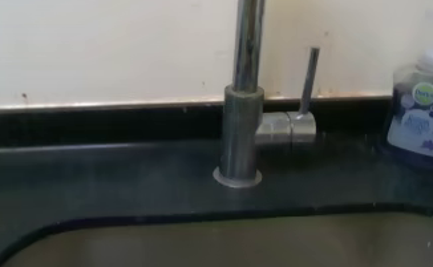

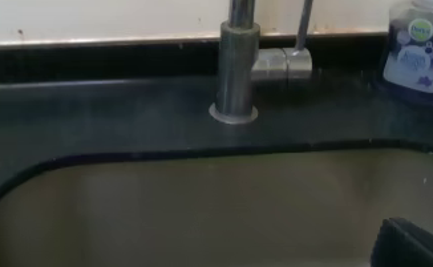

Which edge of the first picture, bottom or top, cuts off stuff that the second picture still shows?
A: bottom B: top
A
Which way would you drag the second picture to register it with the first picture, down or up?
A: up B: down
B
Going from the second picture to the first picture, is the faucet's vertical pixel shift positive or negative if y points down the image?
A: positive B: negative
A
